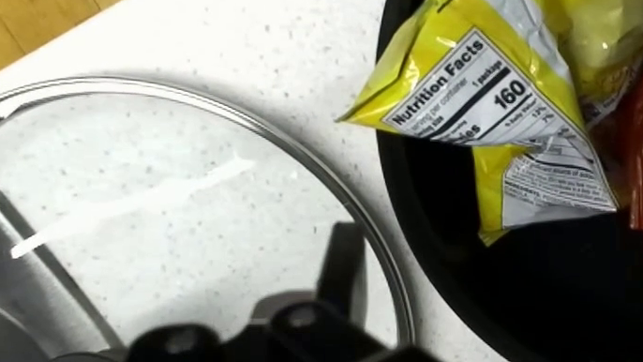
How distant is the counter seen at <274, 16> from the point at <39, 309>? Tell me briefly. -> Estimated: 21.2 cm.
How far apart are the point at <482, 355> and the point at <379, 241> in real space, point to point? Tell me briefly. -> Roughly 8.5 cm.
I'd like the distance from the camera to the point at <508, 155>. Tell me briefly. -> 26.4 cm or so.
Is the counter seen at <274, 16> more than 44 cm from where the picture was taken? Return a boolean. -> false
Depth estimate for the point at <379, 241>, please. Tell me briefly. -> 33.4 cm.
